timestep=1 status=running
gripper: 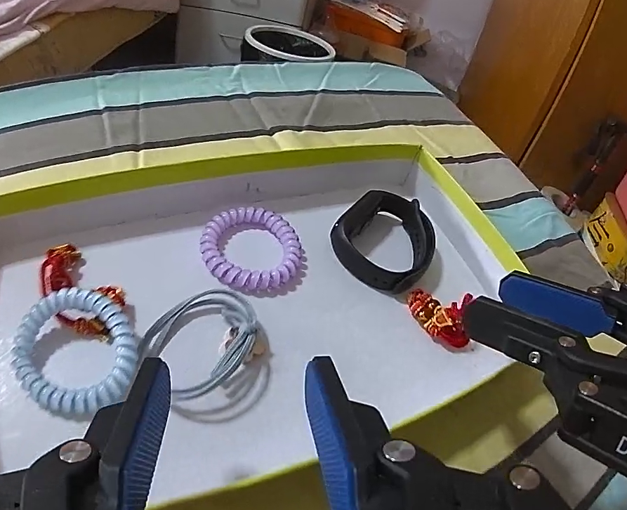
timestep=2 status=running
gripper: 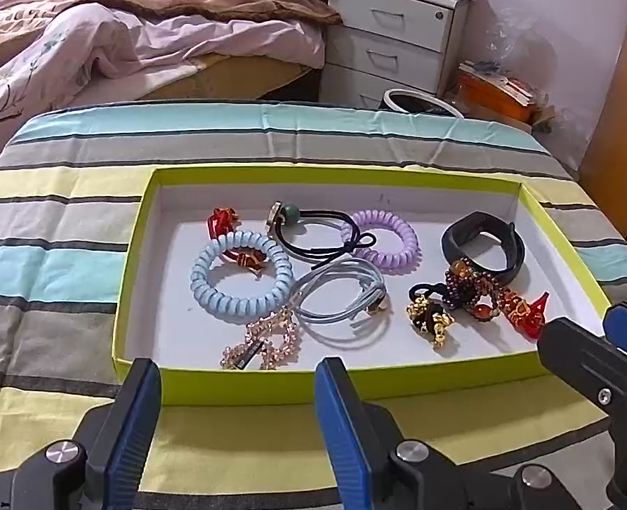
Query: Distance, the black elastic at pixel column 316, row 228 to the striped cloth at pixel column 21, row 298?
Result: 189 millimetres
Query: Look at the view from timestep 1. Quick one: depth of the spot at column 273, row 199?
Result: 249 millimetres
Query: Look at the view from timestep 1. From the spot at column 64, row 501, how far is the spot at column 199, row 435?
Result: 102 millimetres
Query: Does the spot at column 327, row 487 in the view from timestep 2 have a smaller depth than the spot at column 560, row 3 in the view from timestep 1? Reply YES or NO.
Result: YES
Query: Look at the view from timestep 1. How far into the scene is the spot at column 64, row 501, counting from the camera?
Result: 56 millimetres
